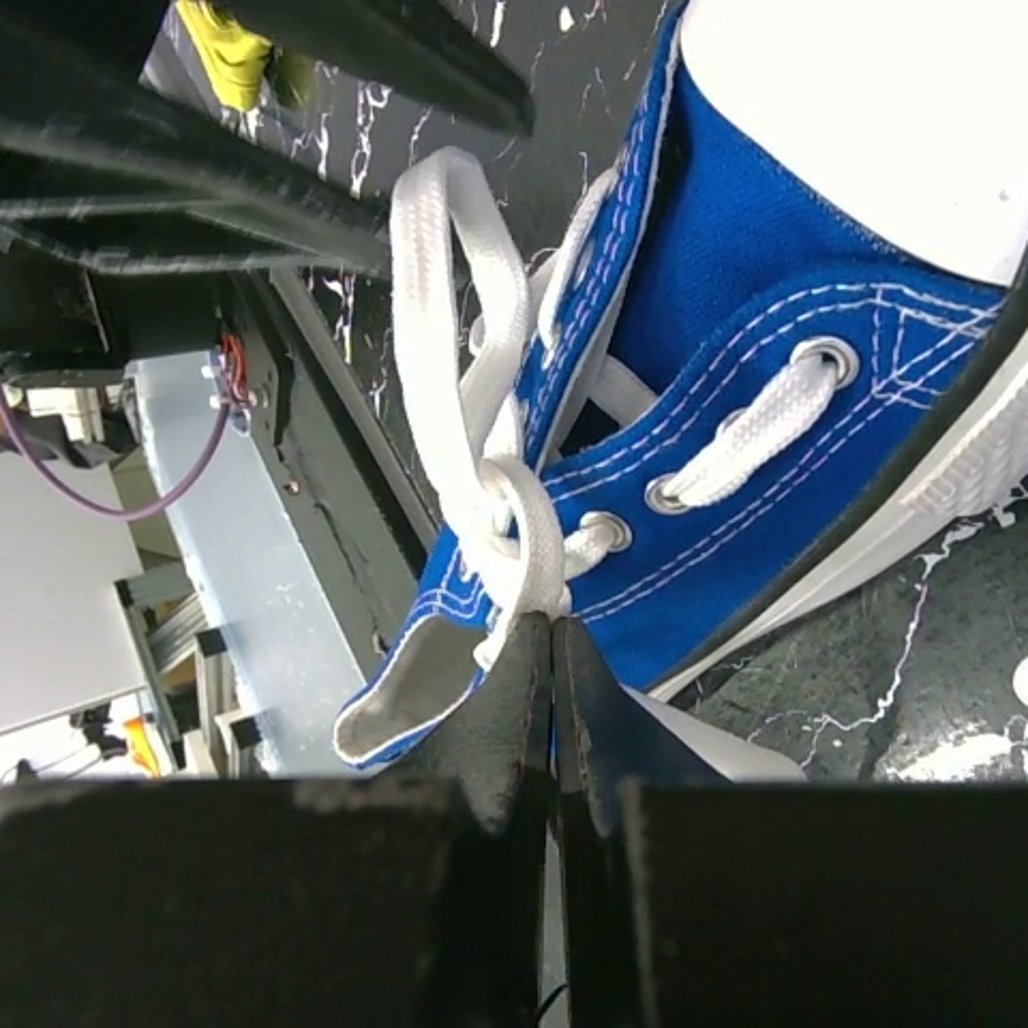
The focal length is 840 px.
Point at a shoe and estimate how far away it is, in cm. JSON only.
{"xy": [870, 247], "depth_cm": 11.1}
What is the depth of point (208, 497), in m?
0.733
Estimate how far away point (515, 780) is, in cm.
7.6
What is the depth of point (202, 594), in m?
0.897
